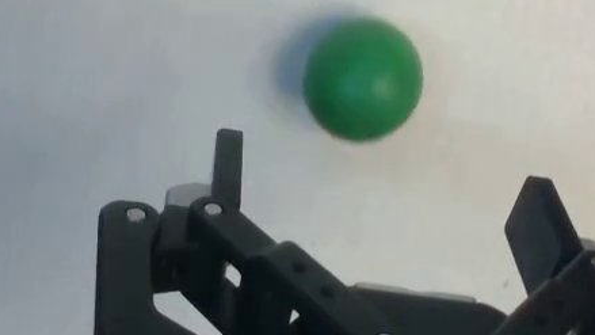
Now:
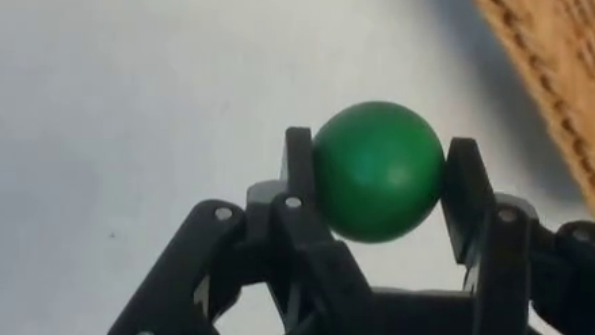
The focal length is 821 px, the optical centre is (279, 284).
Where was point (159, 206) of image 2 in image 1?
[332, 250]
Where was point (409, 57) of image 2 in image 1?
out of view
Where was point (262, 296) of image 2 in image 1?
out of view
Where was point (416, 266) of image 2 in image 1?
out of view
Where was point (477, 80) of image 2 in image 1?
out of view
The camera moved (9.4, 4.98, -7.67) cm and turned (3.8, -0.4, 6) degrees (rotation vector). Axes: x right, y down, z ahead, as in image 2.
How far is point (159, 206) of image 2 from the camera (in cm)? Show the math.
Match in image 1: (332, 250)
Lens distortion: small
Without the rotation = (332, 250) rotated by (-3.8, 0.4, -6) degrees = (337, 299)
Parallax in x = 337 - 159 = 178 px
Pixels from centre = 337 - 279 = 58 px
Depth = (focal length * move right - pixels from centre * move ahead) / parallax = (821 * 9.4 - 58 * (-7.67)) / 178 = (7717.4 - (-444.86)) / 178 = 8162.26 / 178 = 45.9 cm
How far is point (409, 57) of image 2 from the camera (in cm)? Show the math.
Match in image 1: out of view, so can't triangulate
Estimated depth: about 42.0 cm
